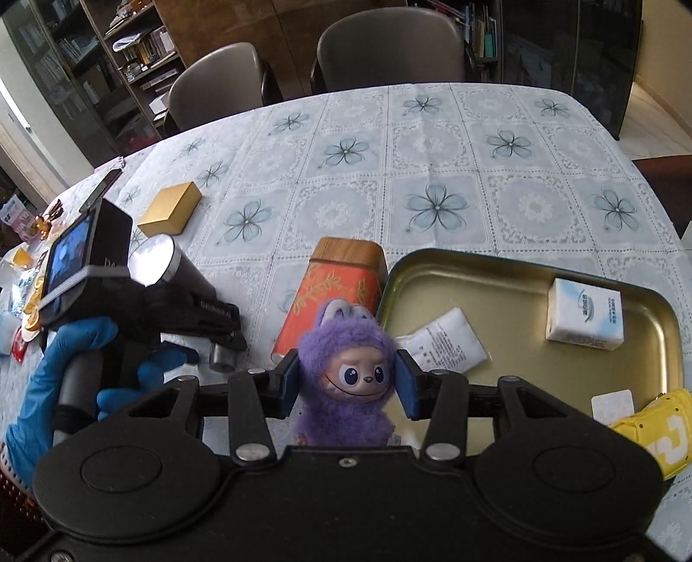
**Question:** the depth at the white tissue pack at pixel (584, 318)? [cm] Roughly is fine. Number only.
**Answer:** 23

**Question:** At what distance from the camera does the gold metal tray at pixel (519, 264) appear? [cm] Roughly is fine. Number only.
**Answer:** 27

**Question:** the camera and the purple plush doll at pixel (346, 372) less than 7 cm apart? Answer yes or no.
**Answer:** no

**Question:** distance camera the surface at (153, 94)
[cm] Roughly is fine. Number only.
**Answer:** 157

**Question:** From where this photo was taken, how far away is the tablecloth at pixel (433, 143)? [cm] Roughly is fine. Number only.
**Answer:** 43

